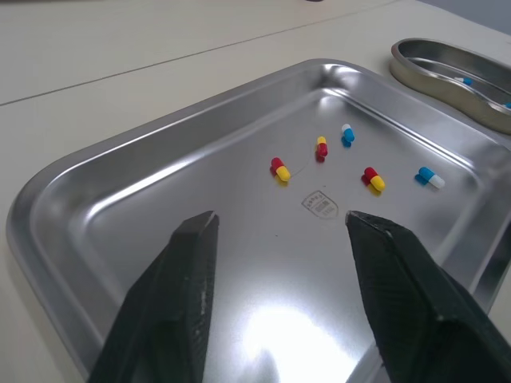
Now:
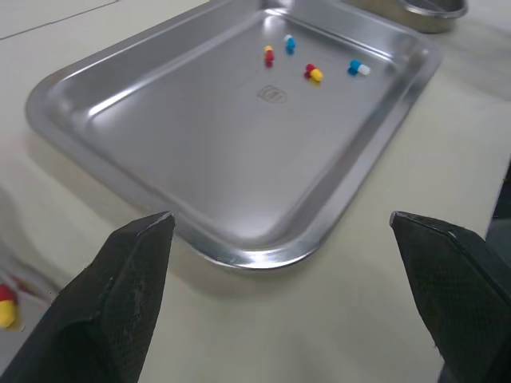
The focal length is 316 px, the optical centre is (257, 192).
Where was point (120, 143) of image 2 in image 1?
[117, 262]
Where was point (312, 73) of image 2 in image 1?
[372, 180]
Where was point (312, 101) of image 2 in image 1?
hidden
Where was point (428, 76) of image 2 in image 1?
out of view
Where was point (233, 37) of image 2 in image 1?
[281, 119]
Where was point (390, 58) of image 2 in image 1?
[471, 169]
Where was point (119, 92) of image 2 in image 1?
[134, 182]
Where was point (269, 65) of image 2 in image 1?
[320, 163]
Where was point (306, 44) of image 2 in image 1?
[368, 136]
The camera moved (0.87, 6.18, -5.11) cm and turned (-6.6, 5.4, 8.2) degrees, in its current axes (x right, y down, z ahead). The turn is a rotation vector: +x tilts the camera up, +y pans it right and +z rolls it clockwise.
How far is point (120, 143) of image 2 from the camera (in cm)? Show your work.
In image 1: (117, 262)
Lens distortion: small
Corrected for the turn = (117, 262) rotated by (6.6, -5.4, -8.2) degrees = (93, 249)
Parallax in y = 249 − 143 = 106 px
Pixels from centre = 249 − 192 = 57 px
Depth = (focal length × move down − pixels from centre × move ahead) / parallax = (316 × 6.18 − 57 × (-5.11)) / 106 = (1952.88 − (-291.27)) / 106 = 2244.15 / 106 = 21.2 cm
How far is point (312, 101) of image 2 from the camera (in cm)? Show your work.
In image 1: hidden, so can't triangulate
Depth ≈ 25.8 cm
